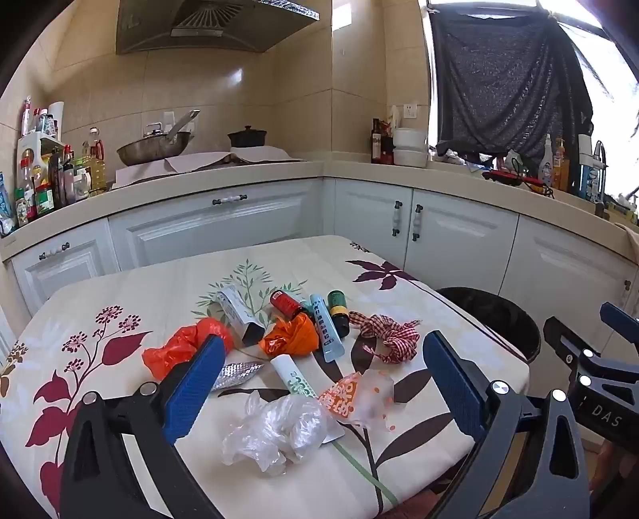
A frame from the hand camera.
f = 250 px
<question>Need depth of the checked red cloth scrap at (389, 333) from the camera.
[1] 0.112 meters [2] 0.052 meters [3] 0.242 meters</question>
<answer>3</answer>
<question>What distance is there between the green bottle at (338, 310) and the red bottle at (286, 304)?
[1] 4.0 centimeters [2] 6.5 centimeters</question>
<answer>2</answer>
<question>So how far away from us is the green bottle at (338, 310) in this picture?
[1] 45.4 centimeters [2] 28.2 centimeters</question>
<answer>2</answer>
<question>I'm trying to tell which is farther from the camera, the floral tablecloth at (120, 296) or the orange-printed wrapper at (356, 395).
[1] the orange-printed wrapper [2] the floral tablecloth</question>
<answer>2</answer>
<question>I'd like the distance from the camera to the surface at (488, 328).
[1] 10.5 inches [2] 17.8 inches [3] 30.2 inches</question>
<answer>1</answer>
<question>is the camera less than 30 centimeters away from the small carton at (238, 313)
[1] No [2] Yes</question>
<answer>2</answer>
